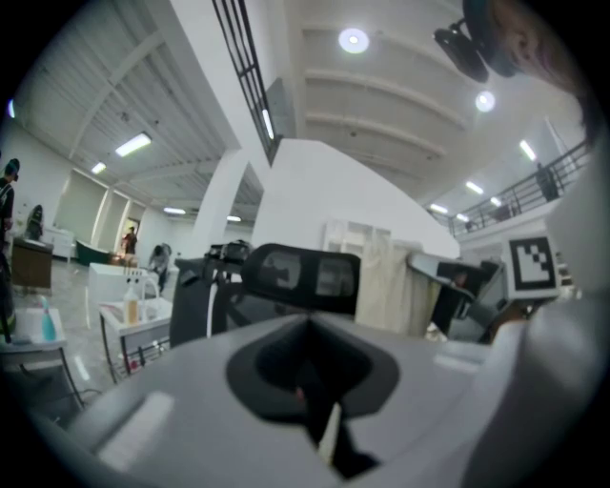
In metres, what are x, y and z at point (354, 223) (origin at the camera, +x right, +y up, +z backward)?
(0.698, 0.301, -2.021)

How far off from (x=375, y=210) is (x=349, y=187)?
0.605m

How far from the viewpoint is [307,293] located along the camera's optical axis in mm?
389

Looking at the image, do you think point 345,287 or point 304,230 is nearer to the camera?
point 345,287

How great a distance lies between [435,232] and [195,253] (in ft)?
12.360

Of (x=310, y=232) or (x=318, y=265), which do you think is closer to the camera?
(x=318, y=265)

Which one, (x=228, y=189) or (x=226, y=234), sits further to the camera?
(x=226, y=234)

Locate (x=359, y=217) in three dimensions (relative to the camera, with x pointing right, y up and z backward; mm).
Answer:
(887, 437, -2271)

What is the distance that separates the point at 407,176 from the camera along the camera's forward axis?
5474mm

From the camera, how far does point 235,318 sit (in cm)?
36.8

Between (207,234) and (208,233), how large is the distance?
0.021 meters

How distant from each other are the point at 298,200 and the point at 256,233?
34.31 inches

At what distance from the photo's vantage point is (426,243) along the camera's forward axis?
2205mm

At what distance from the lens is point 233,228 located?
13.876 feet

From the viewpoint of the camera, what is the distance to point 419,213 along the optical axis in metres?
2.325

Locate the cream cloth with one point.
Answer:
[387, 286]

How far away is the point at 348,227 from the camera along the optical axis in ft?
6.959

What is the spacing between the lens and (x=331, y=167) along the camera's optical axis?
8.096 feet
